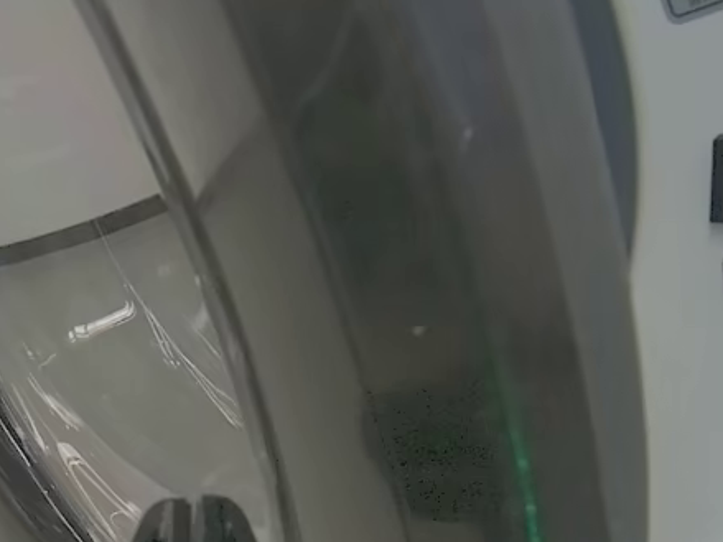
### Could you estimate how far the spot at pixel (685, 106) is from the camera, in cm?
20.7

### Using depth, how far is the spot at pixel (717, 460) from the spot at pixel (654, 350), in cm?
3.4

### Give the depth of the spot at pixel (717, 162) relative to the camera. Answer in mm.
208

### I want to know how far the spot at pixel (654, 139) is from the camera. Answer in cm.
21.3

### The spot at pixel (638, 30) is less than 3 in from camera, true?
no

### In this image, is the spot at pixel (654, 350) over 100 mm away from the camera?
yes

